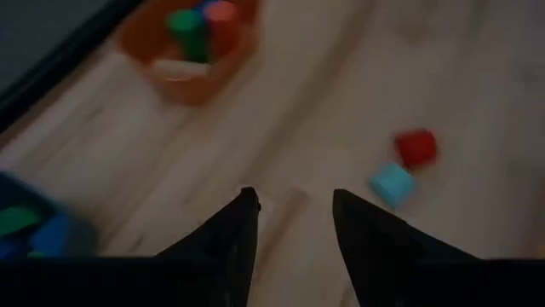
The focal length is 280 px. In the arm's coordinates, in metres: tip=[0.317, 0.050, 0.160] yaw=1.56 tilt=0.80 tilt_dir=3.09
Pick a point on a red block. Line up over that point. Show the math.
Red block: pixel (415, 141)
Where the gripper would land: (279, 253)
Gap right in the picture: about 0.138 m
Gap up in the picture: about 0.103 m
Picture right, in the arm's axes = (cos(yaw), sin(yaw)) = (cos(1.56), sin(1.56)) = (0.011, 1.000)
Picture up, in the arm's axes = (-sin(yaw), cos(yaw)) = (-1.000, 0.011)
Move = gap right * picture right + gap up * picture up = 0.138 * (0.011, 1.000) + 0.103 * (-1.000, 0.011) = (-0.101, 0.139) m
New position = tip + move = (0.317, 0.050) + (-0.101, 0.139) = (0.216, 0.189) m
Length of the move = sqrt((-0.101)^2 + 0.139^2) = 0.172 m
Lined up before moving (within 0.02 m)? 0.172 >= 0.02, so no
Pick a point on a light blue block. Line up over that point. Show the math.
Light blue block: pixel (392, 182)
Where the gripper would land: (279, 253)
Gap right in the picture: about 0.108 m
Gap up in the picture: about 0.061 m
Picture right, in the arm's axes = (cos(yaw), sin(yaw)) = (cos(1.56), sin(1.56)) = (0.011, 1.000)
Picture up, in the arm's axes = (-sin(yaw), cos(yaw)) = (-1.000, 0.011)
Move = gap right * picture right + gap up * picture up = 0.108 * (0.011, 1.000) + 0.061 * (-1.000, 0.011) = (-0.060, 0.109) m
New position = tip + move = (0.317, 0.050) + (-0.060, 0.109) = (0.257, 0.159) m
Length of the move = sqrt((-0.060)^2 + 0.109^2) = 0.124 m
Lined up before moving (within 0.02 m)? 0.124 >= 0.02, so no
